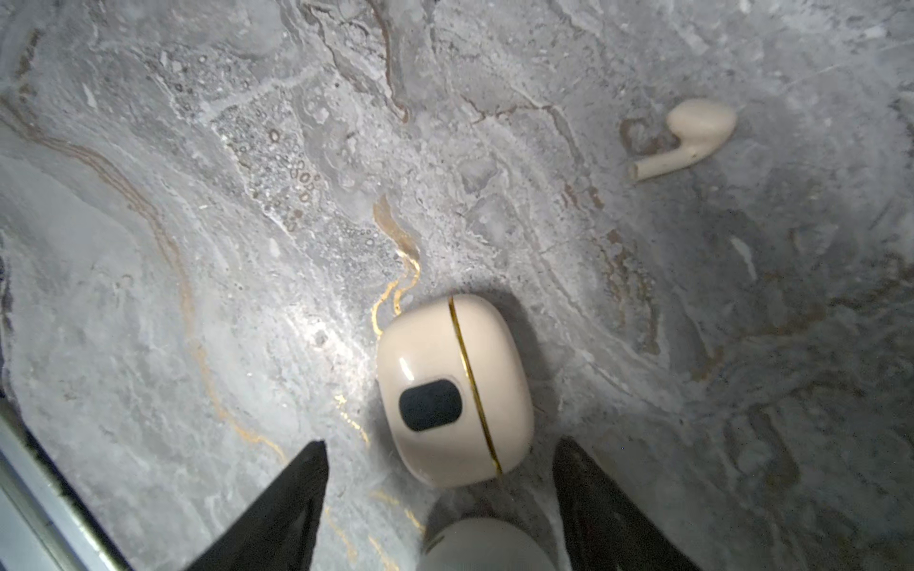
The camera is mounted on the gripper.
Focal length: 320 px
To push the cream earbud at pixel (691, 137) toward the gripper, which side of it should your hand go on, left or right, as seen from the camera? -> Right.
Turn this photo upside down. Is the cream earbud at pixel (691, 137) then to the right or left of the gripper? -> Left.
